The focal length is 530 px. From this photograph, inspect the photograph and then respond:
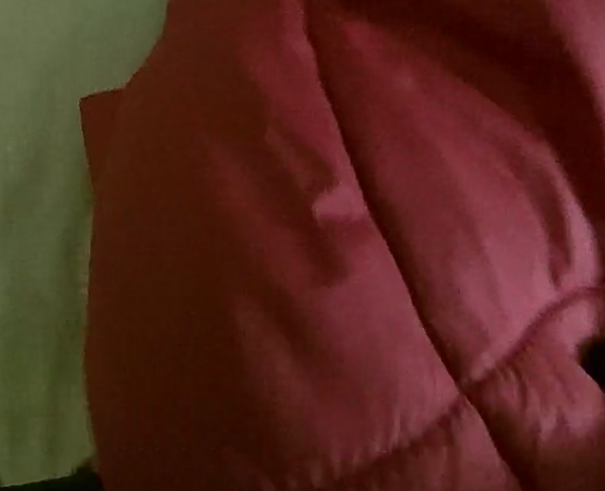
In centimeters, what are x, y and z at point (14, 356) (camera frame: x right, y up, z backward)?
(-7.2, -2.8, -11.8)

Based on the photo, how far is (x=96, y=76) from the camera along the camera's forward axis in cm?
14.7

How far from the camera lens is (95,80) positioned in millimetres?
147

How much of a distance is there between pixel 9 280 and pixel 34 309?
0.42 inches

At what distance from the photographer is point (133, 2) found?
0.524ft

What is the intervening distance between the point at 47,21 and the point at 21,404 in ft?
0.376

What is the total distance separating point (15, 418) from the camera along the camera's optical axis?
11.3 cm

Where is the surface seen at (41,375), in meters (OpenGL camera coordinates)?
(-0.065, -0.032, -0.118)

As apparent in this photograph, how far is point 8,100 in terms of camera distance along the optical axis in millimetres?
139

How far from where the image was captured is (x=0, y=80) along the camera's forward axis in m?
0.141

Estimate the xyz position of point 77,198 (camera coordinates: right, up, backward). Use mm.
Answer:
(-60, 11, -134)

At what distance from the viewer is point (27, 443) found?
0.112m

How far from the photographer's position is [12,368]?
11.7 centimetres

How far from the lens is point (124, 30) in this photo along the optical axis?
15.5 cm
